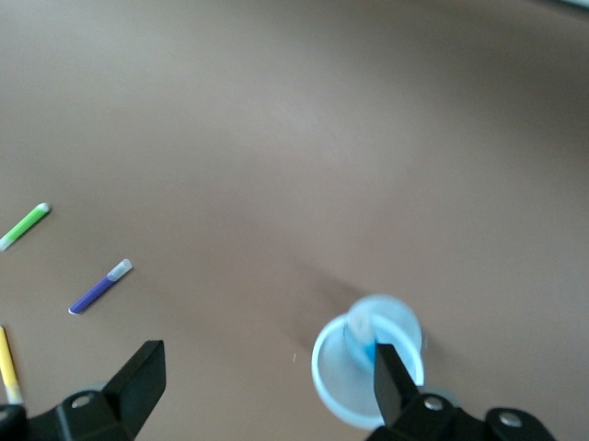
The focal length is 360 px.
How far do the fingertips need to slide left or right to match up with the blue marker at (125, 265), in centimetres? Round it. Left: 22 cm
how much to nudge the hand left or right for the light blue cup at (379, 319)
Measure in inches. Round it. Right: 3 in
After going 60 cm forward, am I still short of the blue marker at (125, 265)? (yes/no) No
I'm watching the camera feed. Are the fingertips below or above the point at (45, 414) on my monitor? Above
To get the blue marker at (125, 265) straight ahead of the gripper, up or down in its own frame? Down
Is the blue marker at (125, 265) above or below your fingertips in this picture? Above
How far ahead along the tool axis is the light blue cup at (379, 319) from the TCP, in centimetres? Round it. 12 cm
